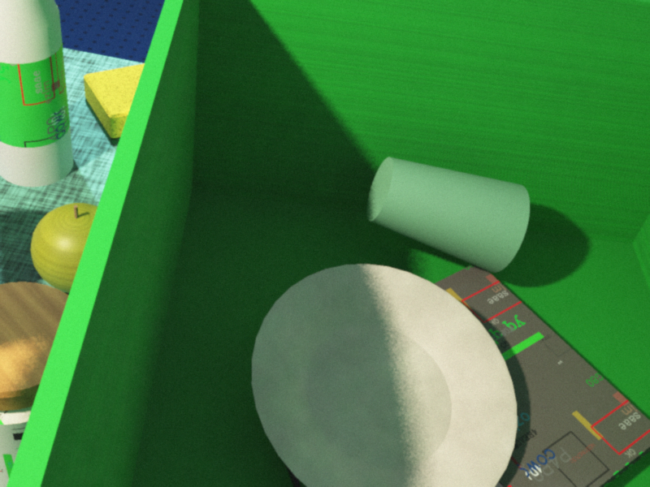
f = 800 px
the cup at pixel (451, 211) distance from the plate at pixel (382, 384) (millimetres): 138
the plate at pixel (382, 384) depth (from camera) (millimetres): 514
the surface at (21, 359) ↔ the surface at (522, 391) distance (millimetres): 322
